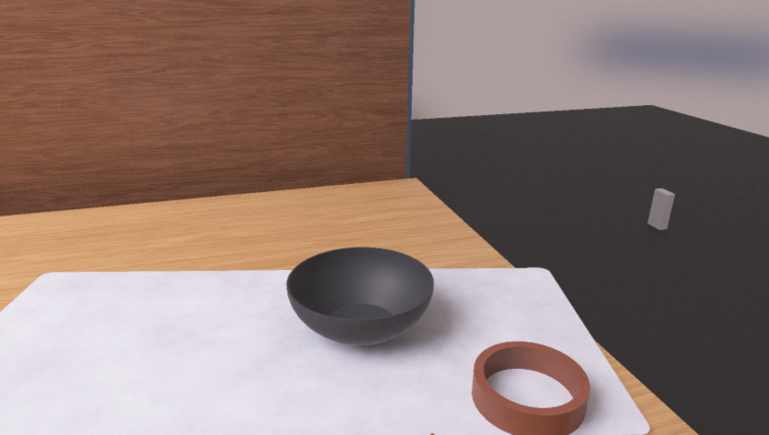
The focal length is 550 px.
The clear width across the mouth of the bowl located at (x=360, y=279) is 138 millimeters.
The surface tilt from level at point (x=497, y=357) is 89 deg.
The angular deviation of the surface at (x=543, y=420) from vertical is 2 deg.
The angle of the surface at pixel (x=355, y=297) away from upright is 54 deg.
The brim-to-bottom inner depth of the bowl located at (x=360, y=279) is 50 millimeters.
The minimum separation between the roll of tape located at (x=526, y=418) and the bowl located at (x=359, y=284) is 64 millimeters.
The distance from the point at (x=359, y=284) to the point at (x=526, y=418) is 241 millimeters.
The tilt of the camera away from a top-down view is 67 deg.
